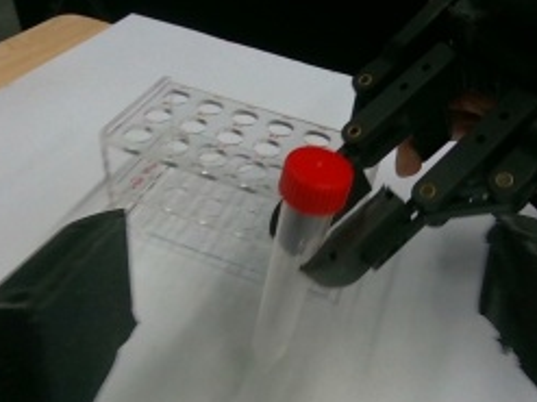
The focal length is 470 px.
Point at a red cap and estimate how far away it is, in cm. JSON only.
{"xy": [316, 181], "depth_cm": 13.4}
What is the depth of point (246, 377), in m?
0.250
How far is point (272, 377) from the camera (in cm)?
25.2
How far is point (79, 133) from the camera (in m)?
0.384
